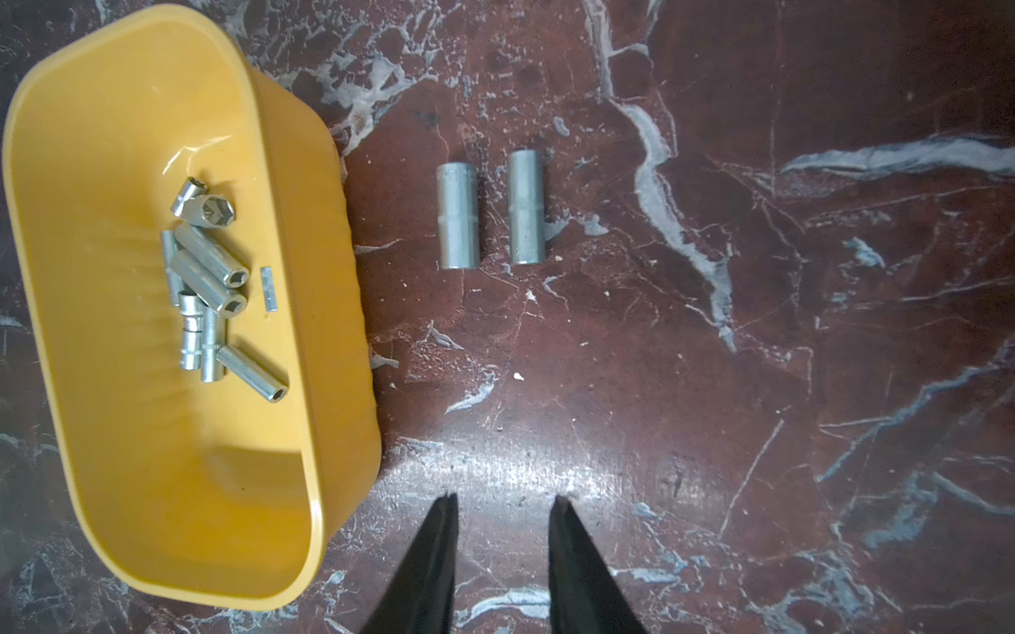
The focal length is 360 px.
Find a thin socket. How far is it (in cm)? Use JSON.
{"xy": [234, 360], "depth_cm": 22.1}
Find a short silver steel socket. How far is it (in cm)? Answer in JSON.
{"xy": [206, 249], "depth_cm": 21.5}
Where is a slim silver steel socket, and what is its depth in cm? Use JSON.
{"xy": [217, 296], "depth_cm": 21.4}
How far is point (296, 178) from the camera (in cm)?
15.6
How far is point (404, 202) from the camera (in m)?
0.196
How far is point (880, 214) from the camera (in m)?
0.142
